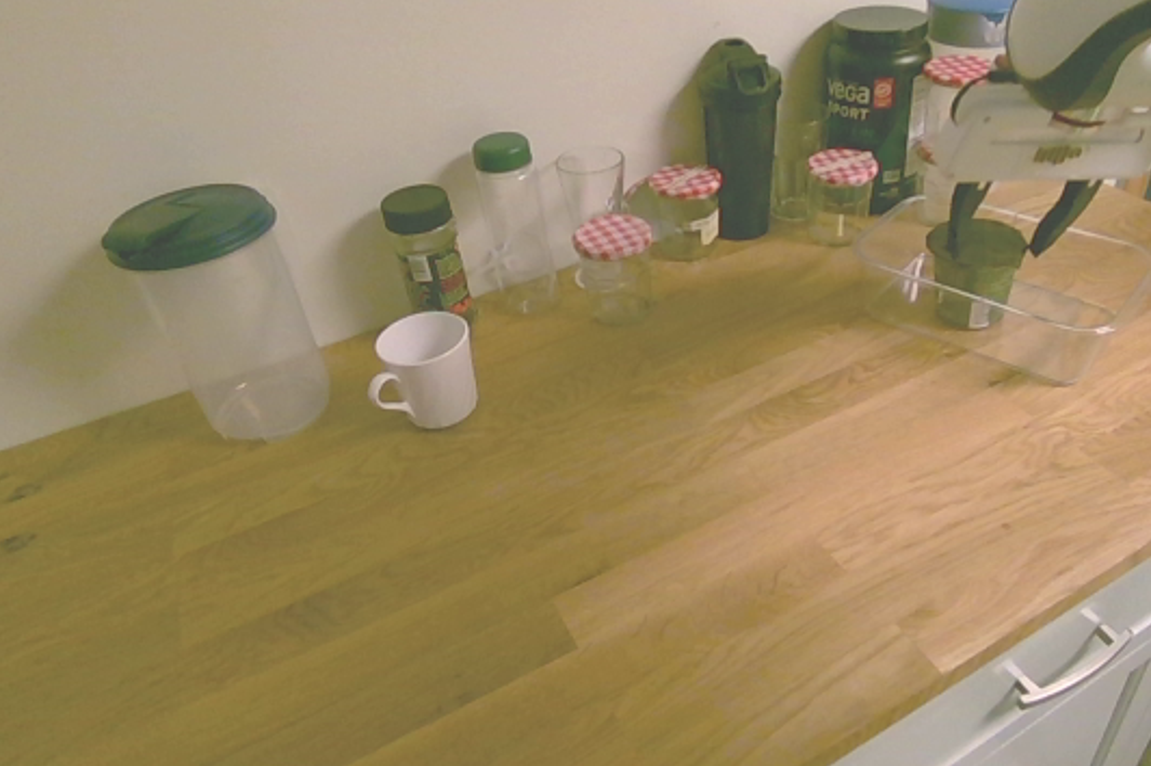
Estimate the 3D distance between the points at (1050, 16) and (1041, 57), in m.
0.02
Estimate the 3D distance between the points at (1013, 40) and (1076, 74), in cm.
5.3
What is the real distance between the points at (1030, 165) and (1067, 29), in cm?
22.2
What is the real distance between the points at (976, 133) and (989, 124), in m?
0.01
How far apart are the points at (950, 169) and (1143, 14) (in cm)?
24.8
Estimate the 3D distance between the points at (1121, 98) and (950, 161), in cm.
17.4
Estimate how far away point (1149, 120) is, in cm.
68.7
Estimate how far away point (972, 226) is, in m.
0.77
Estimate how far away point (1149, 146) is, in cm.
72.0
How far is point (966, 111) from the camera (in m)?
0.68
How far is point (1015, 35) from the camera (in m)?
0.55
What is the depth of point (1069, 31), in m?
0.51
